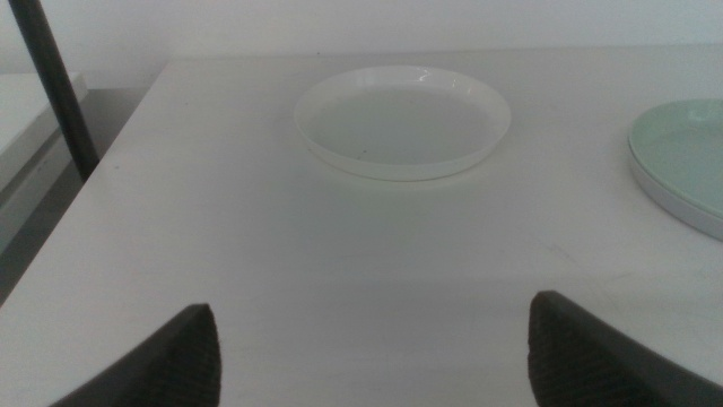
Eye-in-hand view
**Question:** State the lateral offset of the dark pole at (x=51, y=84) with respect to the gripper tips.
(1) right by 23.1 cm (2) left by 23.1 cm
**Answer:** 2

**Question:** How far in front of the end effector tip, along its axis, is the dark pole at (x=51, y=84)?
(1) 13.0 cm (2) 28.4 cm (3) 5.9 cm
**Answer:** 2

